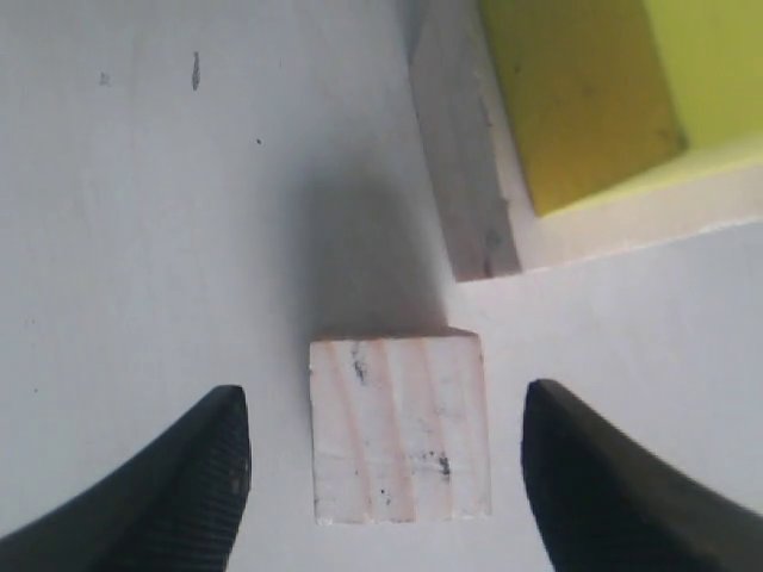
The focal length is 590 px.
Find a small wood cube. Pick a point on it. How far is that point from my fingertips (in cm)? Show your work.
Where the fingertips would meet: at (387, 427), depth ≈ 12.0 cm
Small wood cube: at (401, 453), depth ≈ 15.4 cm
Ahead = object depth - fingertip depth = 15.4 - 12.0 = 3.4 cm
Right of the fingertips ≈ 0.4 cm
Down from the fingertips ≈ 1.6 cm
Distance = √(ahead² + right² + down²) = √(3.4² + 0.4² + 1.6²) = 3.8 cm
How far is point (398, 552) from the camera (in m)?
0.211
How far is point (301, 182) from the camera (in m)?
0.218
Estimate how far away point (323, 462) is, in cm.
15.3
